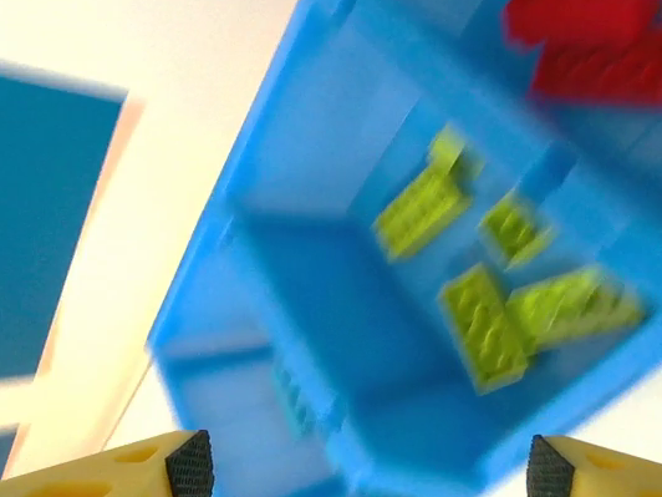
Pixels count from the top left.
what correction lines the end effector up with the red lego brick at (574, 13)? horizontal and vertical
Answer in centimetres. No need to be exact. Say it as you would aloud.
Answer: nine centimetres right; eight centimetres up
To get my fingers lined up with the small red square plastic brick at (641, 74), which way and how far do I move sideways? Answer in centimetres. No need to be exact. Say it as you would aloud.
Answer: twelve centimetres right
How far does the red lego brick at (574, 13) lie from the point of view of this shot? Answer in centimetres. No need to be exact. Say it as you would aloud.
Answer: twenty-two centimetres
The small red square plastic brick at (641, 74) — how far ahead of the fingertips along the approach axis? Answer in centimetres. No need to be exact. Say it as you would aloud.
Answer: seventeen centimetres
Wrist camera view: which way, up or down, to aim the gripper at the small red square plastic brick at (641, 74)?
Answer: up
